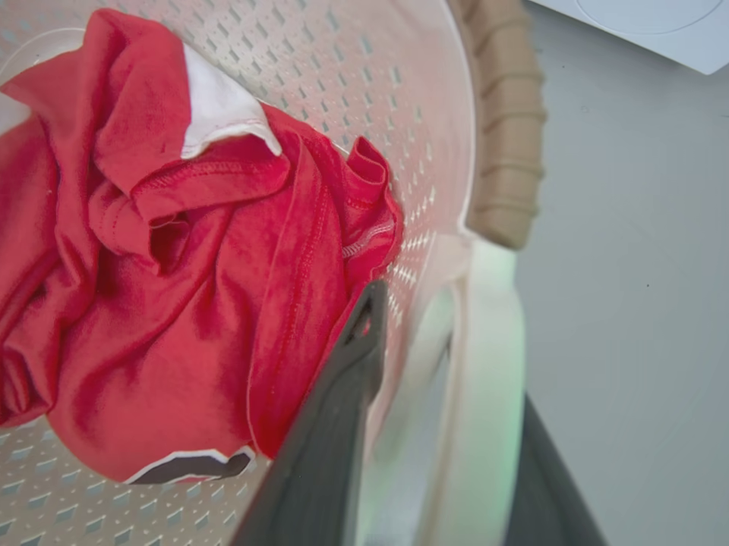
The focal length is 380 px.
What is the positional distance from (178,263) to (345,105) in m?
0.104

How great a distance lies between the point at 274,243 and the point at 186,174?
4.6 centimetres

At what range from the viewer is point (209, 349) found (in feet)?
0.514

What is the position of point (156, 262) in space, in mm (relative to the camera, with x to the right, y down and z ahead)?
(-85, -5, 164)

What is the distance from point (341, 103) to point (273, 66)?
41mm

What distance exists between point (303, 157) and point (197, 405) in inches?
4.43

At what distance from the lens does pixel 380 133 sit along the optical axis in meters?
0.172

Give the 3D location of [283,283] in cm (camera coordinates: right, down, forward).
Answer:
(-3.3, 0.4, 15.8)

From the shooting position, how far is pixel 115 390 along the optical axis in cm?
16.3

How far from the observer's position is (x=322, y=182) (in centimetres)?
17.3

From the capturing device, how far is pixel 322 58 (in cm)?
16.9

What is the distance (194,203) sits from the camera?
0.165 meters

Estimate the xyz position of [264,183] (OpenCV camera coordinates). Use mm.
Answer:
(-44, -40, 171)

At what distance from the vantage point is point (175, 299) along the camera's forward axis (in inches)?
6.33

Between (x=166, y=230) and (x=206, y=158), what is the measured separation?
36 millimetres

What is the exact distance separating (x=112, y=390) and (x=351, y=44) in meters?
0.171

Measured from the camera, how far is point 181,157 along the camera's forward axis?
0.536ft

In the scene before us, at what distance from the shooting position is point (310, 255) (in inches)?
6.53
